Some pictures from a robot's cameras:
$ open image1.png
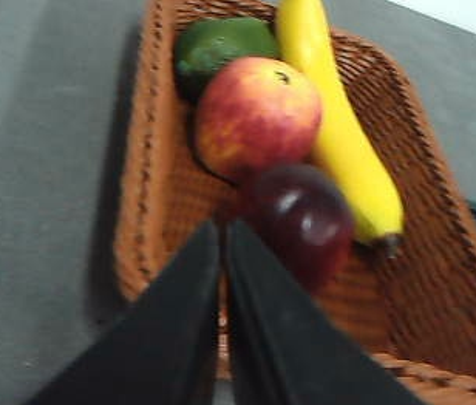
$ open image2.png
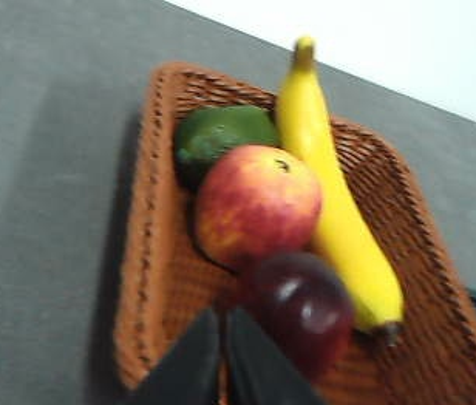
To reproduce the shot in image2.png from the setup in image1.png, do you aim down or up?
Up.

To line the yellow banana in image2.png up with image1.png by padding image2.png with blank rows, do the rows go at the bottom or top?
Bottom.

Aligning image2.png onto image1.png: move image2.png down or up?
Up.

